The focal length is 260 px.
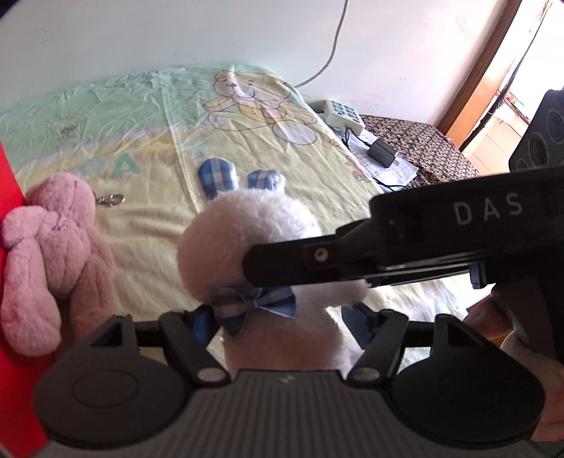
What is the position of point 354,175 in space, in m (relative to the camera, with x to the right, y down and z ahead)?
(0.083, -0.078, 0.334)

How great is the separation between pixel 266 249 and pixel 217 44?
1.757ft

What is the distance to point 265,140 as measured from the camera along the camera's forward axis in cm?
32.8

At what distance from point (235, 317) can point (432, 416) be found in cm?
9.5

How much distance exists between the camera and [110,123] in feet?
0.92

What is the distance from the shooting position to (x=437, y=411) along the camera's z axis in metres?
0.04

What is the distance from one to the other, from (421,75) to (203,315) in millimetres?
1012

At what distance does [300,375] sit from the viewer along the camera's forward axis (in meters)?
0.06

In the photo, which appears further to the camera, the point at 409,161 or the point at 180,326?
the point at 409,161

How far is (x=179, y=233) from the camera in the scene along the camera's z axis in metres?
0.21

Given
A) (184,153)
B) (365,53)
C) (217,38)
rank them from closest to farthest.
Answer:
1. (184,153)
2. (217,38)
3. (365,53)

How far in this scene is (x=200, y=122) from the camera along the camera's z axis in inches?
12.69

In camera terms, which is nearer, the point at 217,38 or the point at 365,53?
the point at 217,38

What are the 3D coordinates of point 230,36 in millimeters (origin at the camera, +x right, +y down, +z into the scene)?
(-127, -412, 420)

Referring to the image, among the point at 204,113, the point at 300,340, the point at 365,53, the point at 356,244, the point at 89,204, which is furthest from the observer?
the point at 365,53

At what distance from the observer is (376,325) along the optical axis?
0.346 ft

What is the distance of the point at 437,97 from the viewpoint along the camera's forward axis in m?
0.87

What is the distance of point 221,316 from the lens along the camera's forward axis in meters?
0.12

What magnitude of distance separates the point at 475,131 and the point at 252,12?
133.7 centimetres

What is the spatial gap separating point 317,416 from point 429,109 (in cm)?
119.4

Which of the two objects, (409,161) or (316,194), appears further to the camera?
(409,161)

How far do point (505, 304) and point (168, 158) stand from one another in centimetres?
31.7

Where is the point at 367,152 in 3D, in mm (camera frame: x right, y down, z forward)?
(185, -201, 602)
